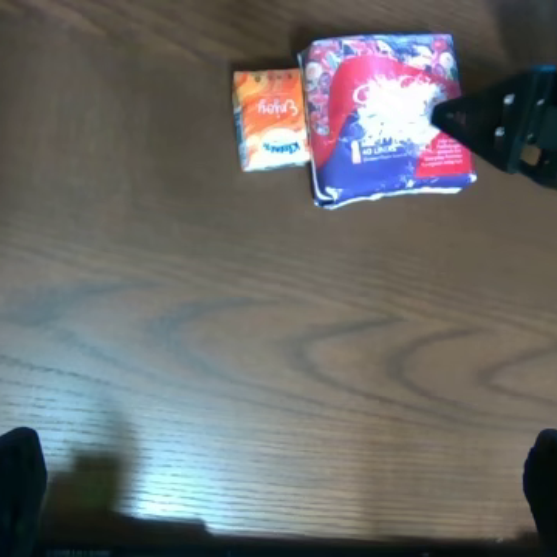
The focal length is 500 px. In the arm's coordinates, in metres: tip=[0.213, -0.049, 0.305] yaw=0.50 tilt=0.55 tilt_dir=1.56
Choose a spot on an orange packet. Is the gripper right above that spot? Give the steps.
Orange packet: at (268, 92)
Going straight down, the gripper lands at: (165, 325)
Gap right in the image ~ 0.072 m
Gap up in the image ~ 0.183 m
Image right, in the arm's axes = (cos(yaw), sin(yaw)) = (cos(0.50), sin(0.50)) = (0.878, 0.479)
Image up, in the arm's axes = (-sin(yaw), cos(yaw)) = (-0.479, 0.878)
Move = gap right * image right + gap up * image up = 0.072 * (0.878, 0.479) + 0.183 * (-0.479, 0.878) = (-0.024, 0.195) m
Goal = tip + move = (0.213, -0.049) + (-0.024, 0.195) = (0.189, 0.146) m
Length of the move = sqrt((-0.024)**2 + 0.195**2) = 0.196 m
Lined up (within 0.02 m)? 0.196 >= 0.02, so no
